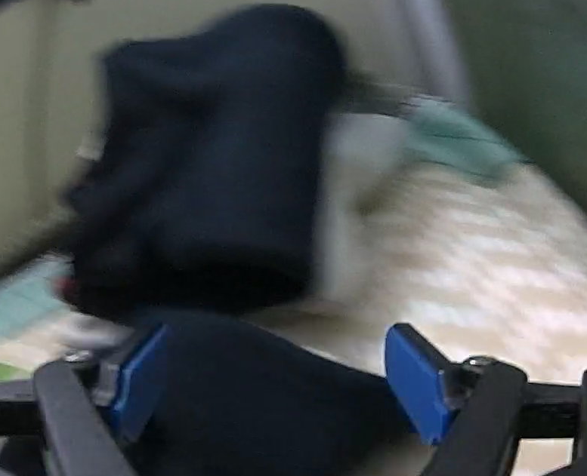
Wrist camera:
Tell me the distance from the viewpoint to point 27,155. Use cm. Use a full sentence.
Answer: Point 27,155 sits 46.6cm from the camera.
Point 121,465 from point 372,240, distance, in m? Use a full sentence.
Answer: From point 121,465 to point 372,240 it is 0.268m.
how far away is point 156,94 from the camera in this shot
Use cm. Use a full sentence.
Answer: From the viewpoint of this photo, point 156,94 is 29.9cm away.
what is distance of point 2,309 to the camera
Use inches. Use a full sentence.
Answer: Point 2,309 lies at roughly 17.8in from the camera.
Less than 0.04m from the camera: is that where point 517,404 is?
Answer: Nope
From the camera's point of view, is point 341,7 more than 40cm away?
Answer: Yep
